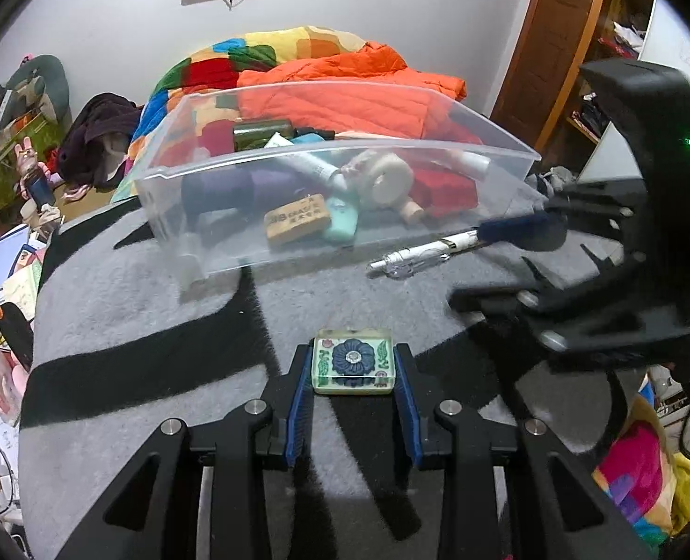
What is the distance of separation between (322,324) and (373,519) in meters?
0.10

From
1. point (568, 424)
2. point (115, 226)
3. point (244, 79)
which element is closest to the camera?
point (568, 424)

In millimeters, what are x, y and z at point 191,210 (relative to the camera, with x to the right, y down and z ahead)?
(-71, -32, 117)

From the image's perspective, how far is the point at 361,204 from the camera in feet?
0.50

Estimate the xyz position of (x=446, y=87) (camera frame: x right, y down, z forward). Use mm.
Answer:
(206, -399, 468)

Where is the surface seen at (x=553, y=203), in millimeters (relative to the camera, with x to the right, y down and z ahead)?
(129, -48, 140)

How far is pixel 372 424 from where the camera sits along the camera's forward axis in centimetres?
11.1

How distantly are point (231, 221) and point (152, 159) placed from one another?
53 millimetres

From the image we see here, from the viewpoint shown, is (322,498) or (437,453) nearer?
(437,453)

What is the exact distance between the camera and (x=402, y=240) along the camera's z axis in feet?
0.62

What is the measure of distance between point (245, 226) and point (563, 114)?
1.53 m

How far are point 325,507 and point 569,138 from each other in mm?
1754

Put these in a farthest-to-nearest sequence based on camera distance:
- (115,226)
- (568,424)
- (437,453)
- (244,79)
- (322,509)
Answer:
(244,79) > (115,226) > (568,424) > (322,509) > (437,453)

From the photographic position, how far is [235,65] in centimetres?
56.4

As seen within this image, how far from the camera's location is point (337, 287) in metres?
0.16

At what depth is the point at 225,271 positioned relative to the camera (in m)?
0.16

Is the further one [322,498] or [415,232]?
[415,232]

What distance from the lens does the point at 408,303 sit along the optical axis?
0.513 feet

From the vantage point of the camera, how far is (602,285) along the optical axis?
85mm

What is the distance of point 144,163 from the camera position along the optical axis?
0.331ft

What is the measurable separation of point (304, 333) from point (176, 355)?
6.7 cm

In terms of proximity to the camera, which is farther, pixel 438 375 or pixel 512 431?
pixel 438 375

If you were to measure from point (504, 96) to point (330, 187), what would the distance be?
8.177 ft
